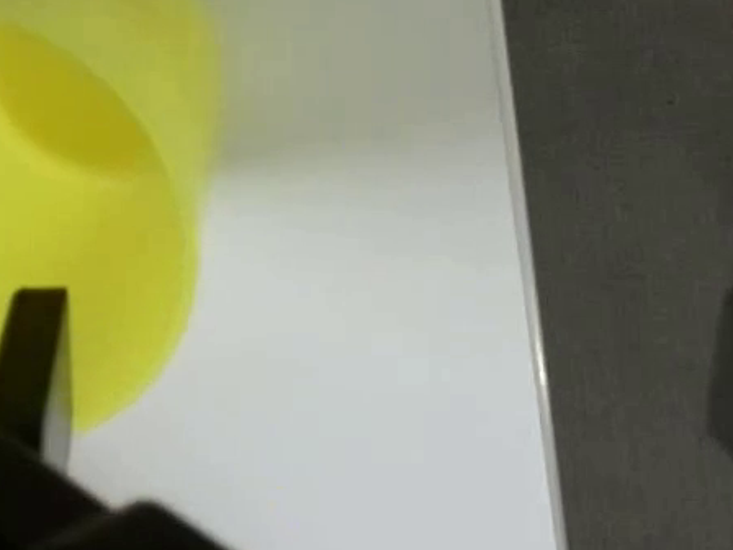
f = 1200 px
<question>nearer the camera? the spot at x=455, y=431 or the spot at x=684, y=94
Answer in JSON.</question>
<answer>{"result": "spot at x=455, y=431"}</answer>
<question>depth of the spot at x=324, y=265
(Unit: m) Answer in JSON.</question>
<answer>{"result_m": 0.264}</answer>
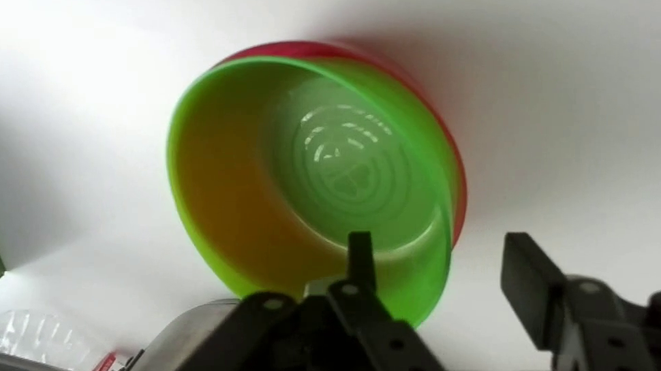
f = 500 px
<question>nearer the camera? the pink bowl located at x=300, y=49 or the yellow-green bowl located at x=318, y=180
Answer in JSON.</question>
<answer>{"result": "pink bowl"}</answer>
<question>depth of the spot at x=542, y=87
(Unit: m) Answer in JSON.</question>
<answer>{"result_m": 0.200}</answer>
